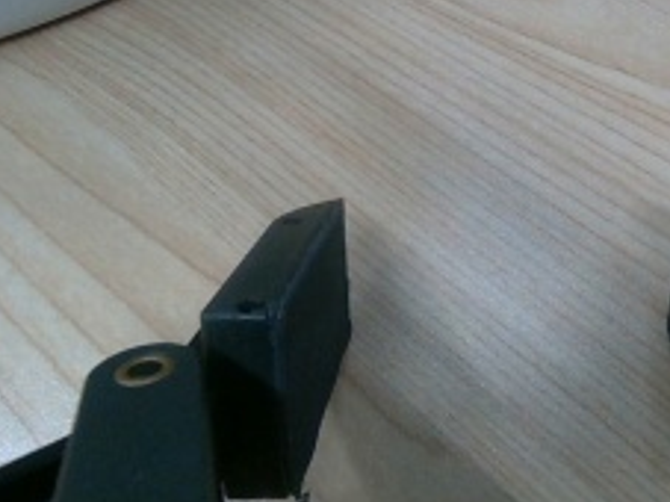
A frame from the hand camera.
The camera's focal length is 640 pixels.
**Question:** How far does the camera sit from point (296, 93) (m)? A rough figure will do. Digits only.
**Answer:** 0.14

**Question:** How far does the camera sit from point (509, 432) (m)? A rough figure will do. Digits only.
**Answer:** 0.10

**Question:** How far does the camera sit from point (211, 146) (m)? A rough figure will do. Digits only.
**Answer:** 0.14

